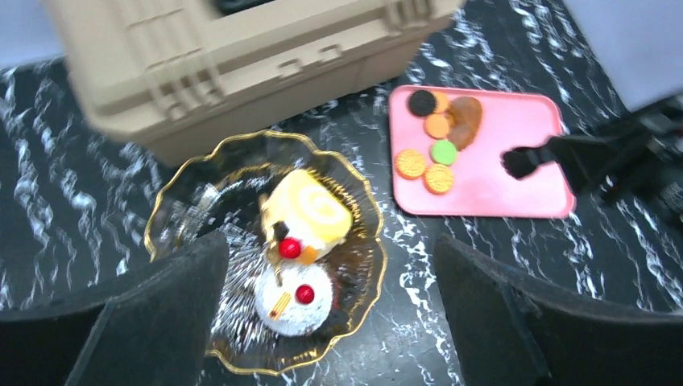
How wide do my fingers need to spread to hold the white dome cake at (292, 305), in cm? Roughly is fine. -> 6 cm
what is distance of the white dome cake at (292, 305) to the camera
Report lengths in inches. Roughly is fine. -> 9 in
